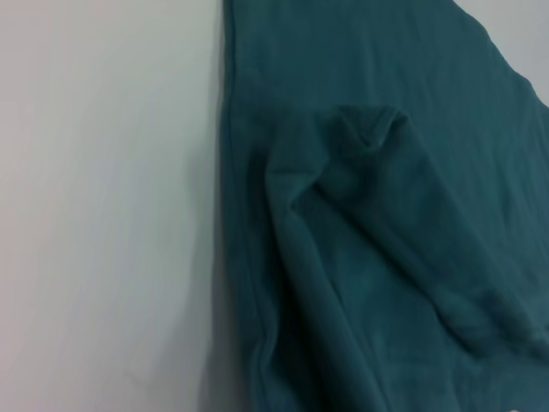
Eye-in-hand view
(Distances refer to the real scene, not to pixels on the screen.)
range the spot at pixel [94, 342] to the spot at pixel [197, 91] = 0.11 m
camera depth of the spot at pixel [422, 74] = 0.42 m
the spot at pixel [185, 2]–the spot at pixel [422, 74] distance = 0.23 m
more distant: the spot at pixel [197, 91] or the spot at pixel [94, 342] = the spot at pixel [197, 91]
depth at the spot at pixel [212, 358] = 0.19 m
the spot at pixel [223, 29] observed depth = 0.26 m
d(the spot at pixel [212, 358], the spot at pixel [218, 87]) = 0.12 m
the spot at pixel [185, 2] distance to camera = 0.25 m
